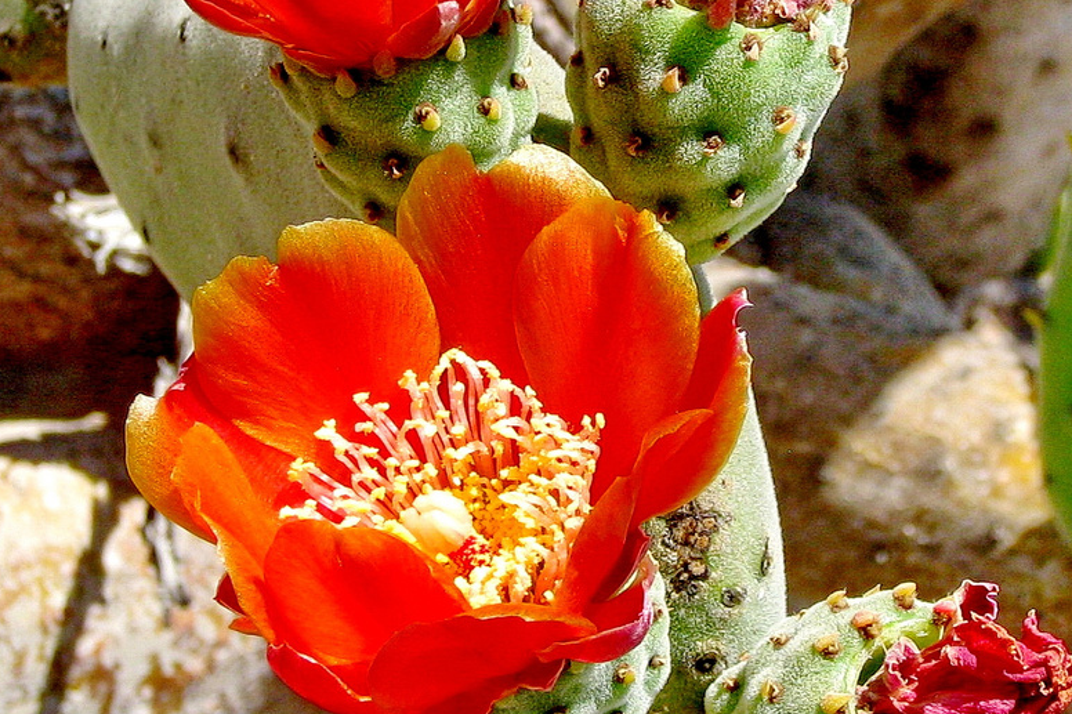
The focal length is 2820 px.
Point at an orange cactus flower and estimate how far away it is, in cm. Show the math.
Position in the image: (448, 437)
Edges: (231, 605), (677, 256)
Apparent size = √((677 - 231)² + (605 - 256)²) = 566 px
Physical size ≈ 6.1 cm
Distance from the camera = focal length · physical size / apparent size = 2820 · 6.1 / 566 = 30.4 cm
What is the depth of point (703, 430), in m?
0.287
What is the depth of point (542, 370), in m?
0.306
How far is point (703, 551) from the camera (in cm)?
35.0
